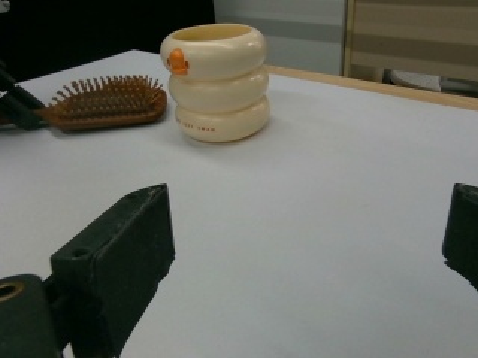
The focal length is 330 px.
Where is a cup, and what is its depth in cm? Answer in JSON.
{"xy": [214, 54], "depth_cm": 28.0}
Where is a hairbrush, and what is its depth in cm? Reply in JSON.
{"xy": [112, 100], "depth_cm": 36.8}
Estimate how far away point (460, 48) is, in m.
1.23
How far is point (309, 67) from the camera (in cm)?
157.2
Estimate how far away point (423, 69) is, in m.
1.34
